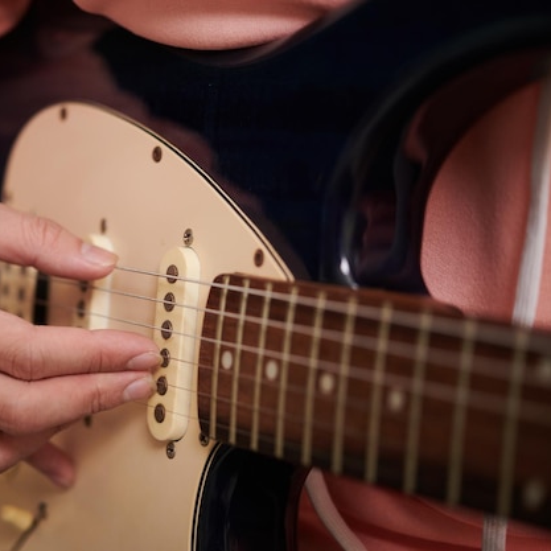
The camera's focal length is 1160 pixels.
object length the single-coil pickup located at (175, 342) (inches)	3
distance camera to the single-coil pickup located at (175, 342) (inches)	16
